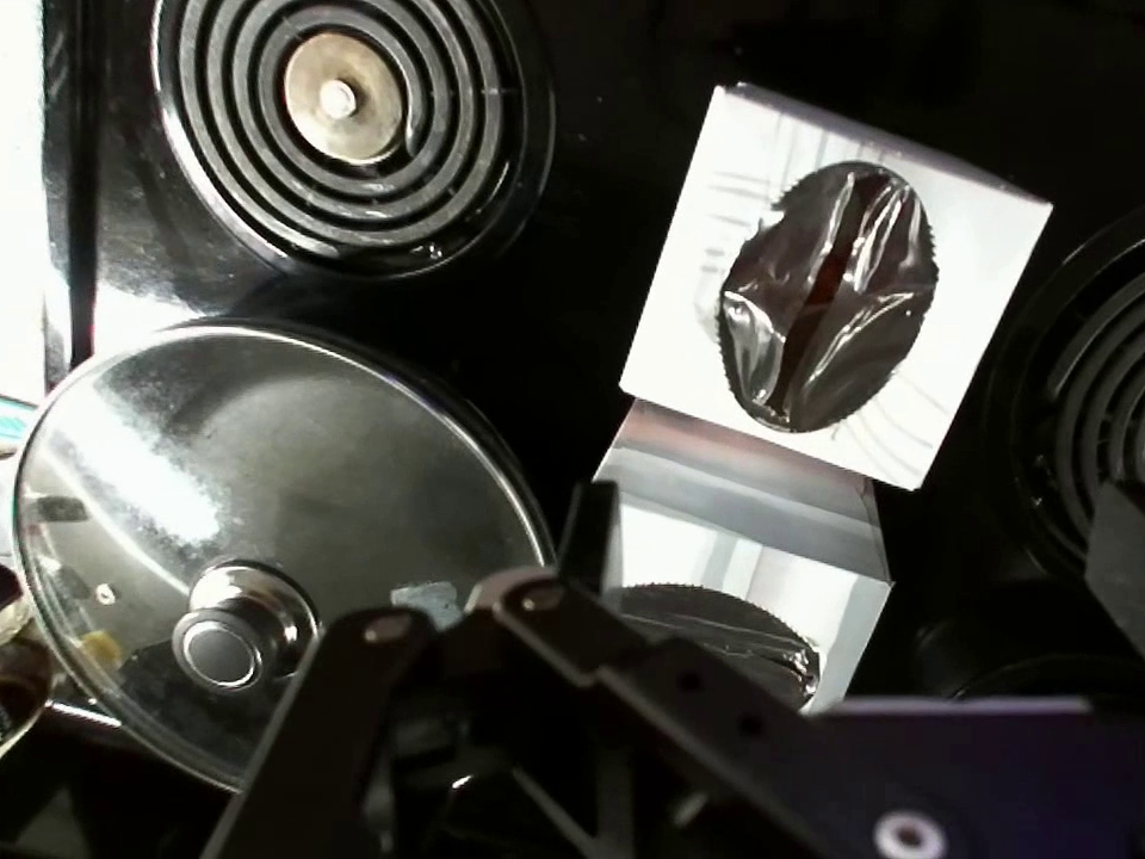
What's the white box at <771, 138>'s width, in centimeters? 11.0 cm
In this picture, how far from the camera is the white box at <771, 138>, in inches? 10.5 in
